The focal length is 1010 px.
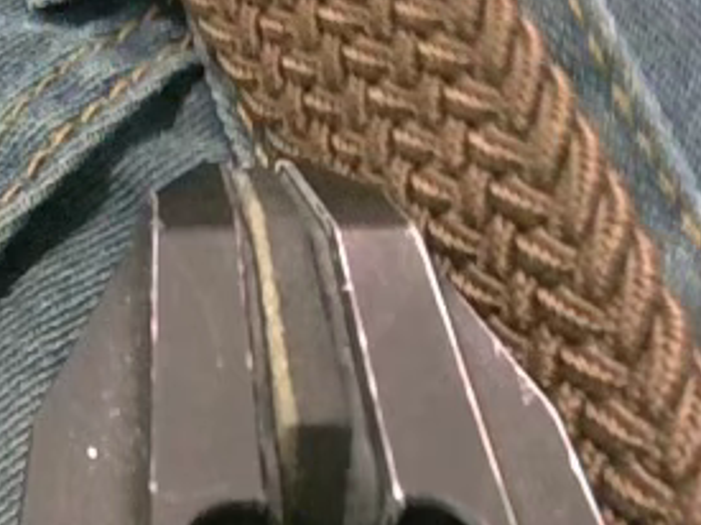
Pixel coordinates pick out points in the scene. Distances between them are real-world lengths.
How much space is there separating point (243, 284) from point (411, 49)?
29mm

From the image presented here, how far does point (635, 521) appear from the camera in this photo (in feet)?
0.252

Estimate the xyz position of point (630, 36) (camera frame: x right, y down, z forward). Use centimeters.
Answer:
(2.6, -2.1, 9.7)

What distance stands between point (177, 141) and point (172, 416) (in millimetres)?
43

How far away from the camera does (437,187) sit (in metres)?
0.086

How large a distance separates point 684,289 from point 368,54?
0.111 ft

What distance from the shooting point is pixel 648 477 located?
0.077 m

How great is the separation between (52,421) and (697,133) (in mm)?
65

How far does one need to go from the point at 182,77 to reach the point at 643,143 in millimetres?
43

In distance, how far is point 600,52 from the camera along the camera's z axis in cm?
9.5

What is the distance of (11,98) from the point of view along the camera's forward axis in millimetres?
95

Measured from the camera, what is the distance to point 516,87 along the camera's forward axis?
0.280 feet

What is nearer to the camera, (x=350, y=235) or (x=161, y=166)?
(x=350, y=235)

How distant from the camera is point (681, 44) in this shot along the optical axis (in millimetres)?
98

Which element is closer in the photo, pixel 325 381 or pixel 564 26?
pixel 325 381

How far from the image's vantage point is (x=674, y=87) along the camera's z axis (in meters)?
0.097

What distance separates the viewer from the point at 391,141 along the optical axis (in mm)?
88

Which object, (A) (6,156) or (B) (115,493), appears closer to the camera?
(B) (115,493)

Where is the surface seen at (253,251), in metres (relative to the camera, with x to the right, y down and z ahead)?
(-0.007, -0.001, 0.071)

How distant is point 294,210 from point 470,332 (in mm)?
17

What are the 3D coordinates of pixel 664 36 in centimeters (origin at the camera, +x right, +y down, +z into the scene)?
(2.9, -2.1, 9.8)
